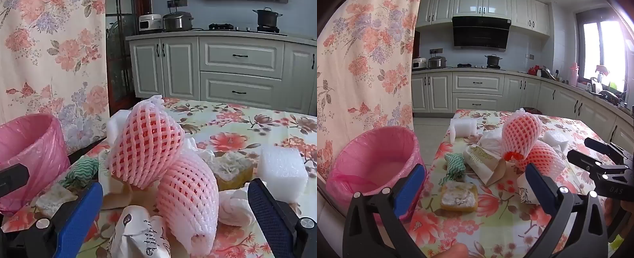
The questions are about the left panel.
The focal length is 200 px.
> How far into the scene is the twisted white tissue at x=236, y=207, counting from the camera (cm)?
~19 centimetres.
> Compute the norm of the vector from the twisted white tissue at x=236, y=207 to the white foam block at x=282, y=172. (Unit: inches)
~3 inches.
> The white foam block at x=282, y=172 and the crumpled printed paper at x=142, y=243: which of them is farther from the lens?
The white foam block.
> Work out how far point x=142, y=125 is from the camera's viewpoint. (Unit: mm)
~195 millimetres.
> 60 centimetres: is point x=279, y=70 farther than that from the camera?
Yep.
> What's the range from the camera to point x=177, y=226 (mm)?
~171 millimetres.
